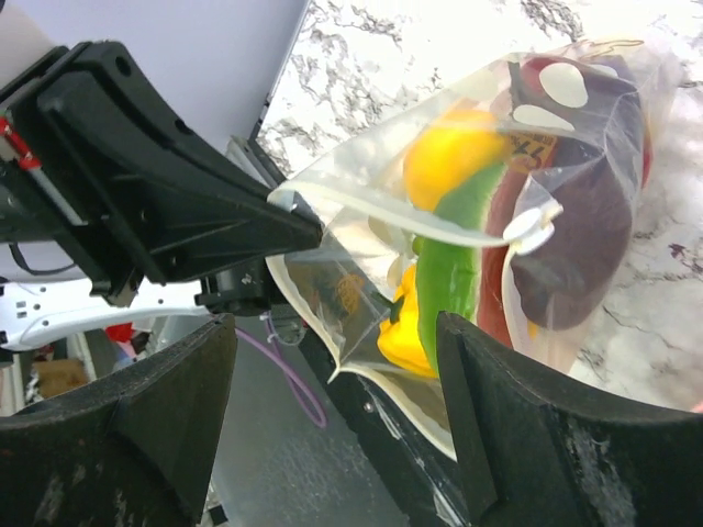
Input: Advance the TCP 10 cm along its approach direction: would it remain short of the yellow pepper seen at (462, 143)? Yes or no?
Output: no
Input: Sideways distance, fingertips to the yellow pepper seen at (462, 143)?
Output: Probably 5.4 cm to the right.
